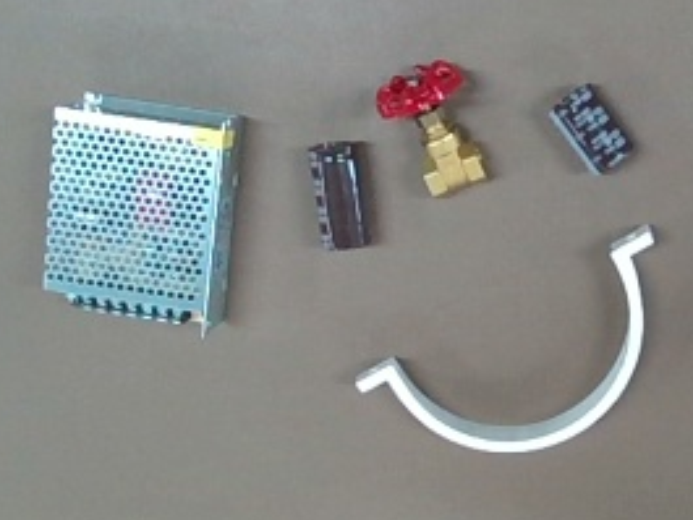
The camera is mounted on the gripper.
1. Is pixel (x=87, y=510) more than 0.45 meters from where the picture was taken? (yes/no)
Yes.
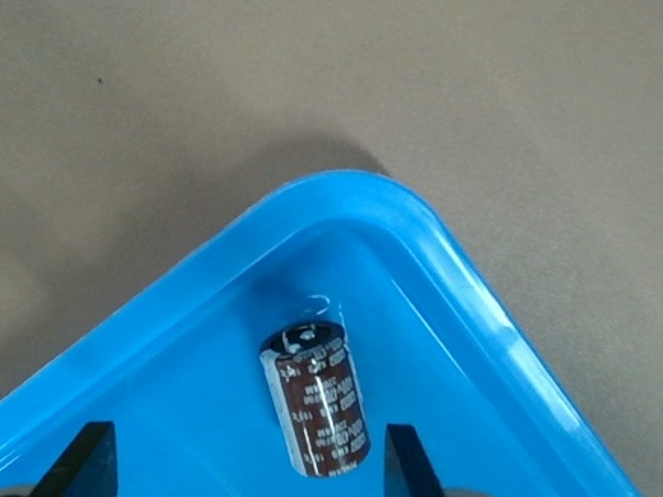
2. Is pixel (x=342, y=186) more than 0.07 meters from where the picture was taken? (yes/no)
Yes.
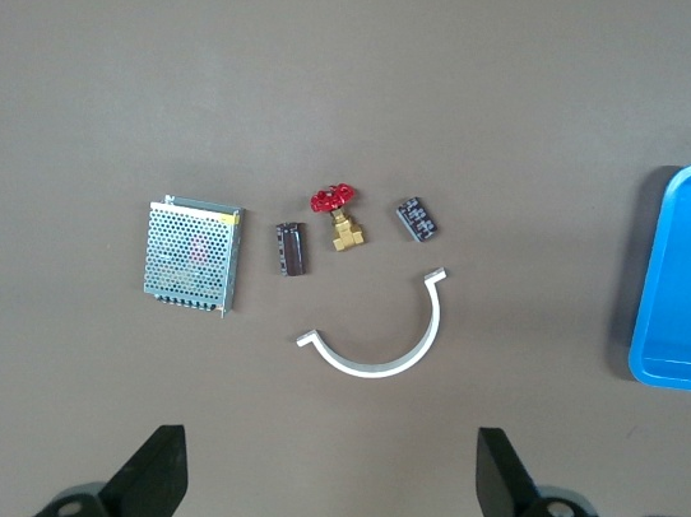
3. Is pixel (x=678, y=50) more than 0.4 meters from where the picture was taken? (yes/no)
Yes.
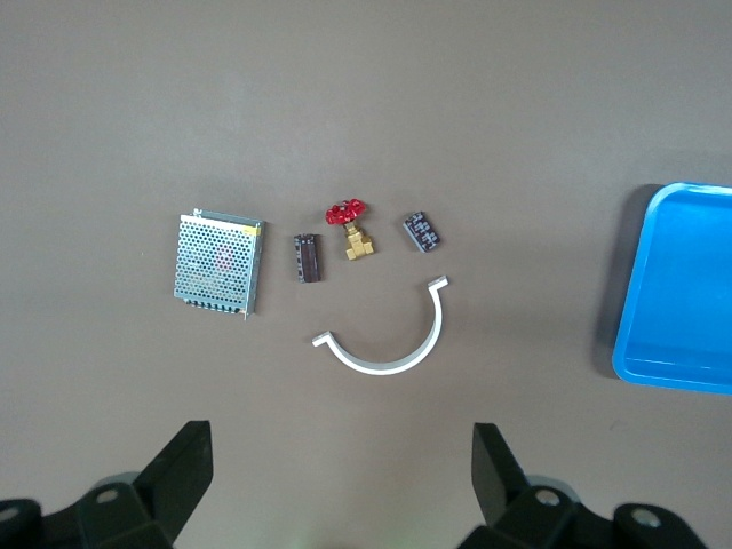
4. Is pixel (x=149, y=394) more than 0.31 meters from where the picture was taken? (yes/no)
Yes.
